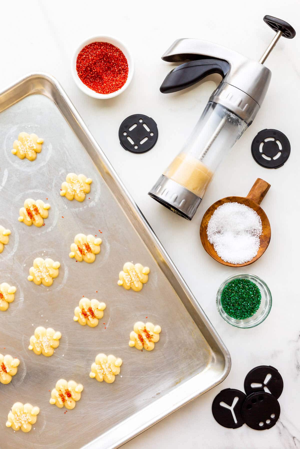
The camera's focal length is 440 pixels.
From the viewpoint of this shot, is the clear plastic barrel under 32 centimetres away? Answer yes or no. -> no
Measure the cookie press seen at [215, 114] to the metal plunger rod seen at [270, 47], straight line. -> 10.5 centimetres
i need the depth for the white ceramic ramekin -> 55.6 centimetres
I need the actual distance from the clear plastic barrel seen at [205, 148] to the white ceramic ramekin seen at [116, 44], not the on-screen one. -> 17.6 centimetres
